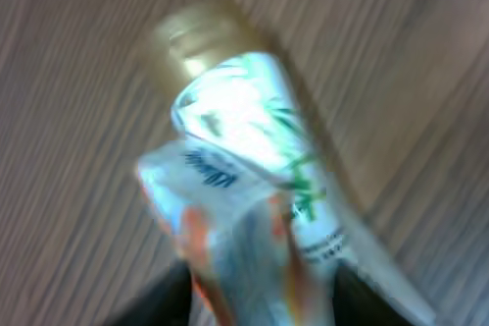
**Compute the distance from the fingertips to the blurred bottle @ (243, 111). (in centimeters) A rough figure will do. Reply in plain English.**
The fingertips are 6 cm from the blurred bottle @ (243, 111).

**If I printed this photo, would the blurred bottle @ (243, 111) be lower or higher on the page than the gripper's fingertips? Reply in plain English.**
The blurred bottle @ (243, 111) is higher in the photo.

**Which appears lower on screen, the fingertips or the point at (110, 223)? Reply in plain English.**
In the picture, the fingertips appear lower than the point at (110, 223).

